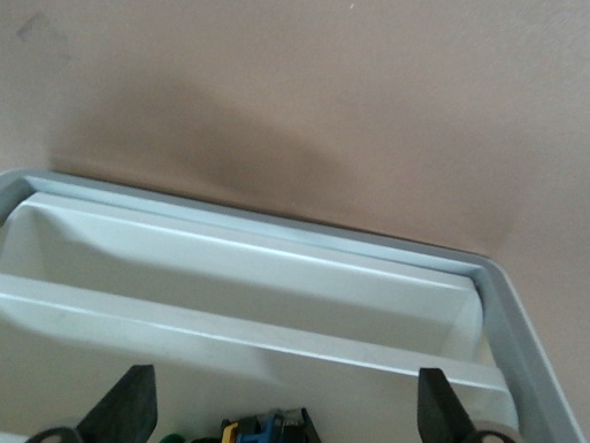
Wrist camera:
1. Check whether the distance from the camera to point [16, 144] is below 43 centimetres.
yes
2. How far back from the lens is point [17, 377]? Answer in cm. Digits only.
21.4
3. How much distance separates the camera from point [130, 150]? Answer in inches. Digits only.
9.8
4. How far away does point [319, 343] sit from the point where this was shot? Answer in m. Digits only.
0.184
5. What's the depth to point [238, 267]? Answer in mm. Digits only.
248
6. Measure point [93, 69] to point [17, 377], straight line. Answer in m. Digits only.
0.154
